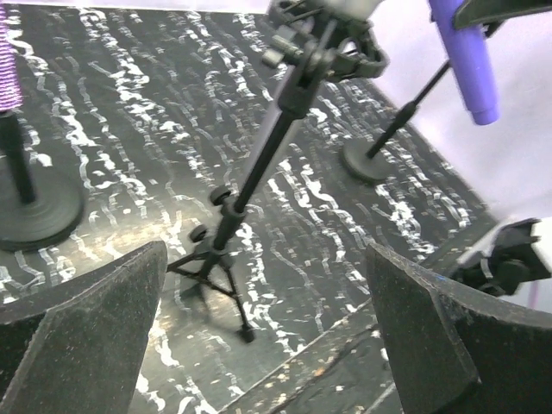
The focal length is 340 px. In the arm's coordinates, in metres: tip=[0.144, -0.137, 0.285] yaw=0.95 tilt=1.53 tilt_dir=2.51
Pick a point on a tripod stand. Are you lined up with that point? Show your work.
Tripod stand: pixel (315, 60)
Spot straight below the gripper: (166, 373)
Gap right in the image ≈ 0.010 m
Gap up in the image ≈ 0.093 m
Image right, in the arm's axes = (cos(yaw), sin(yaw)) = (cos(0.95), sin(0.95)) = (0.582, 0.813)
Image up, in the arm's axes = (-sin(yaw), cos(yaw)) = (-0.813, 0.582)
Move = gap right * image right + gap up * image up = 0.010 * (0.582, 0.813) + 0.093 * (-0.813, 0.582) = (-0.070, 0.062) m
New position = tip + move = (0.144, -0.137) + (-0.070, 0.062) = (0.074, -0.075) m
Length of the move = sqrt((-0.070)^2 + 0.062^2) = 0.094 m
Lined up (within 0.02 m)? 0.094 >= 0.02, so no
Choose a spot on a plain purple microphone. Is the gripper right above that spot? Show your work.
Plain purple microphone: pixel (464, 43)
Spot straight below the gripper: (166, 373)
Gap right in the image ≈ 0.178 m
Gap up in the image ≈ 0.236 m
Image right, in the arm's axes = (cos(yaw), sin(yaw)) = (cos(0.95), sin(0.95)) = (0.582, 0.813)
Image up, in the arm's axes = (-sin(yaw), cos(yaw)) = (-0.813, 0.582)
Move = gap right * image right + gap up * image up = 0.178 * (0.582, 0.813) + 0.236 * (-0.813, 0.582) = (-0.088, 0.282) m
New position = tip + move = (0.144, -0.137) + (-0.088, 0.282) = (0.056, 0.145) m
Length of the move = sqrt((-0.088)^2 + 0.282^2) = 0.295 m
Lined up (within 0.02 m)? 0.295 >= 0.02, so no
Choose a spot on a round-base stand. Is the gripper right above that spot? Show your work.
Round-base stand: pixel (39, 224)
Spot straight below the gripper: (166, 373)
Gap right in the image ≈ -0.164 m
Gap up in the image ≈ 0.132 m
Image right, in the arm's axes = (cos(yaw), sin(yaw)) = (cos(0.95), sin(0.95)) = (0.582, 0.813)
Image up, in the arm's axes = (-sin(yaw), cos(yaw)) = (-0.813, 0.582)
Move = gap right * image right + gap up * image up = -0.164 * (0.582, 0.813) + 0.132 * (-0.813, 0.582) = (-0.203, -0.057) m
New position = tip + move = (0.144, -0.137) + (-0.203, -0.057) = (-0.059, -0.194) m
Length of the move = sqrt((-0.203)^2 + (-0.057)^2) = 0.211 m
Lined up (within 0.02 m)? 0.211 >= 0.02, so no
